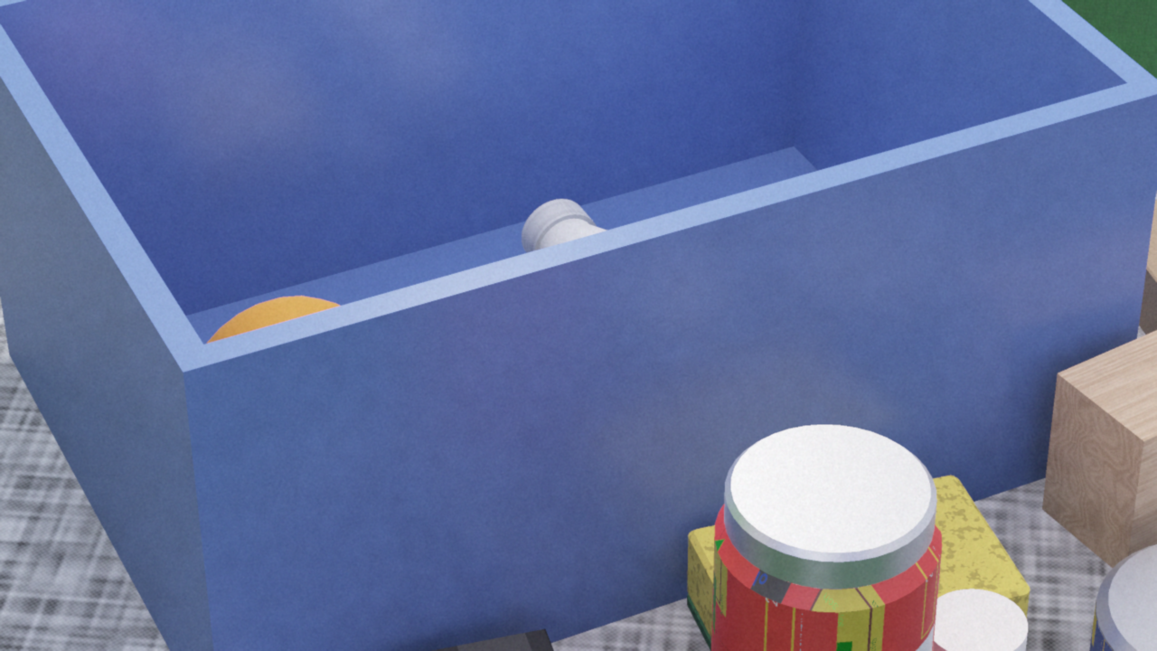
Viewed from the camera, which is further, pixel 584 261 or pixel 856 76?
pixel 856 76

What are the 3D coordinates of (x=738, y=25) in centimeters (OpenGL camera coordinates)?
(7.1, 13.2, -129.5)

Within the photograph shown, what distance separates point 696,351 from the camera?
1037 mm

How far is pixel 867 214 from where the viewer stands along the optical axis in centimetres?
103.8

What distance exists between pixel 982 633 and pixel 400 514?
20.4 centimetres

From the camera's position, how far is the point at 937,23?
1.194m

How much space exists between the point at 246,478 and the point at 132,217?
259mm

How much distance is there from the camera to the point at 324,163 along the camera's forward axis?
1.235m

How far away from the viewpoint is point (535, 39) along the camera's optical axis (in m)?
1.249

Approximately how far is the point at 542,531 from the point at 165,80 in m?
0.262

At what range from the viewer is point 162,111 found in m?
1.185

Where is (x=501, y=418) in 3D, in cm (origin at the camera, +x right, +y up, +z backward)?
(-2.7, -3.2, -101.3)

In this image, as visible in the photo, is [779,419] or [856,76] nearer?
[779,419]

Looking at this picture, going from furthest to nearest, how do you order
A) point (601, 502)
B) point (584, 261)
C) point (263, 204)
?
point (263, 204) → point (601, 502) → point (584, 261)

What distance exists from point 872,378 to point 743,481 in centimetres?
17.6

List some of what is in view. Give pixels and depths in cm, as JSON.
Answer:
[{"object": "jar", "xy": [826, 546], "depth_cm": 89.6}]

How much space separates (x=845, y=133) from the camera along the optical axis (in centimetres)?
129.7

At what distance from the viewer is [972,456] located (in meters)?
1.134
